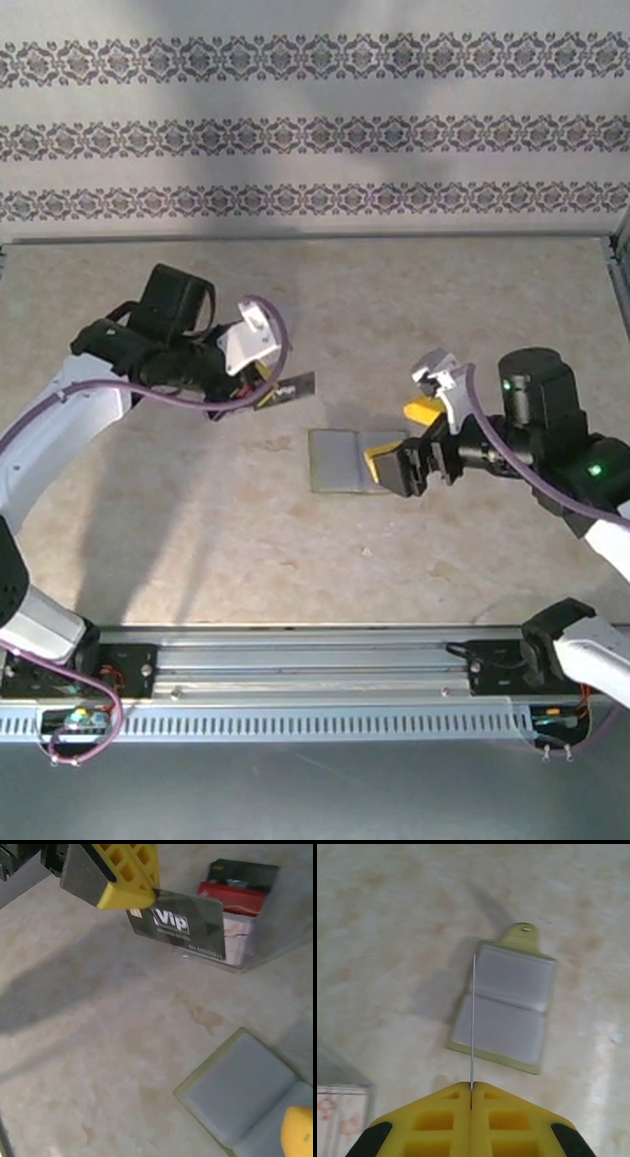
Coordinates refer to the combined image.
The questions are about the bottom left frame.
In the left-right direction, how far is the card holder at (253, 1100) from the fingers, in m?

Right 0.123 meters

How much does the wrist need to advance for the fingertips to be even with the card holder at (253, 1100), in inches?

6.4 inches

